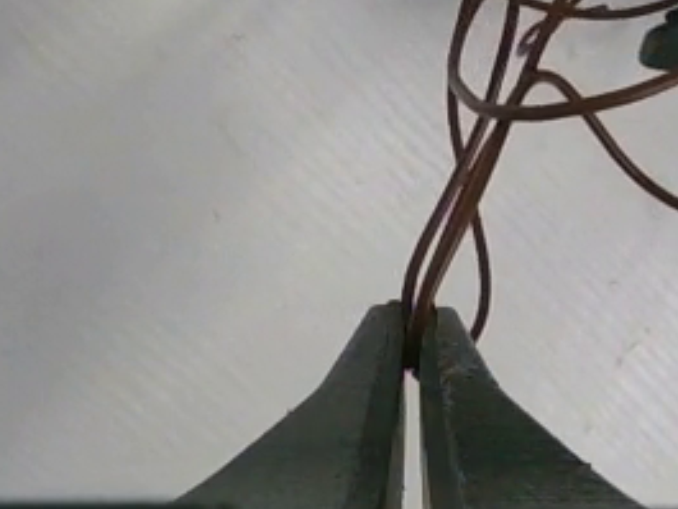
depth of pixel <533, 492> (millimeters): 80
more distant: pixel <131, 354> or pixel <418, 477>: pixel <131, 354>
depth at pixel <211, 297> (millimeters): 282
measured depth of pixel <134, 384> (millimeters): 284
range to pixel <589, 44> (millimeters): 287
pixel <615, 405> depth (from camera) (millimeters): 331
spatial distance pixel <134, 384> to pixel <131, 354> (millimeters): 9
